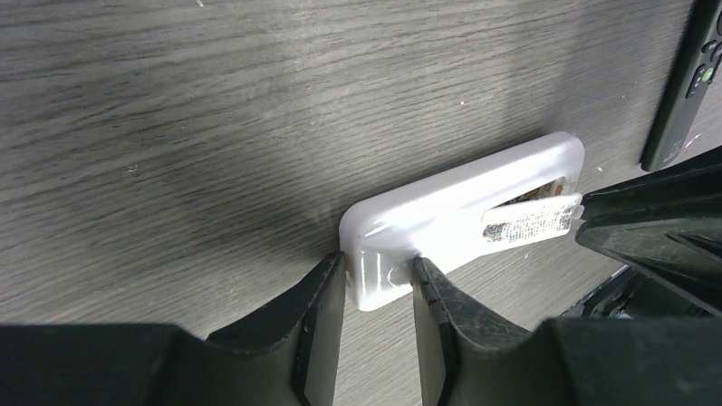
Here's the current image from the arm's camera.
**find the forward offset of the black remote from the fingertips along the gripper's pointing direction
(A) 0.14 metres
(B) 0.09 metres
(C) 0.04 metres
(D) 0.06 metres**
A

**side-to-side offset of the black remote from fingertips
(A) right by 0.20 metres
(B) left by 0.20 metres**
A

